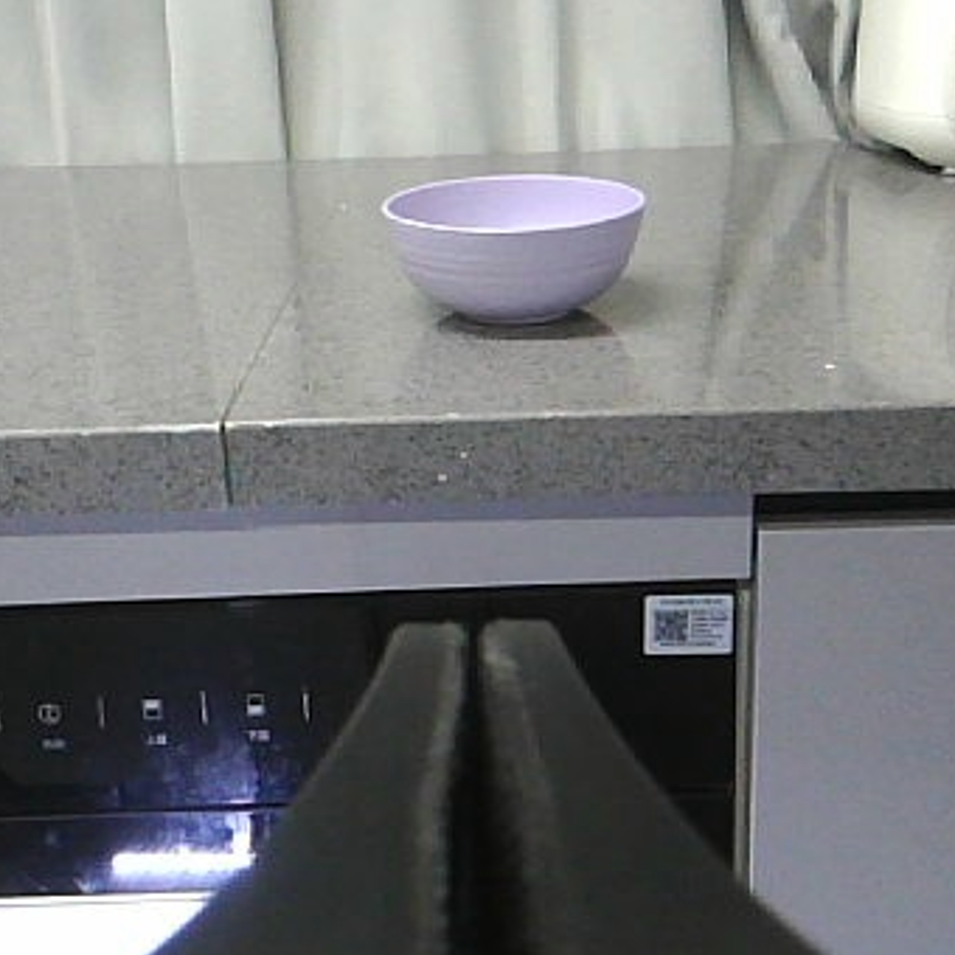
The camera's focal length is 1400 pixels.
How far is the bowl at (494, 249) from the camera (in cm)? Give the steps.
Actual size ≈ 11.4 cm
Opposite edges: (397, 249), (630, 249)
Apparent size = 630 − 397 = 233 px
Distance from the camera = focal length × actual size / apparent size = 1400 × 11.4 / 233 = 68.5 cm
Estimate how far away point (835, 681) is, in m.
0.638
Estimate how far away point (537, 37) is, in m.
1.175
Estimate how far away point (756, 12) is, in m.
1.159
